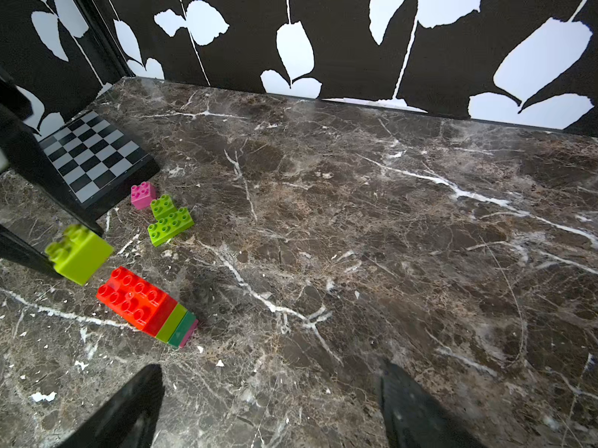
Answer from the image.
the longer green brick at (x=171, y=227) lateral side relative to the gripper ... left
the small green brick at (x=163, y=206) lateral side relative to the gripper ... left
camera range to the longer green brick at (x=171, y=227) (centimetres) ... 37
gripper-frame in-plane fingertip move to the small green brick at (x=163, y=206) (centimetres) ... 16 left / 5 down
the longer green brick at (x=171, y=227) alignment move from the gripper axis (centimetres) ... 14 left / 7 down
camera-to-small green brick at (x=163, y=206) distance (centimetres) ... 37
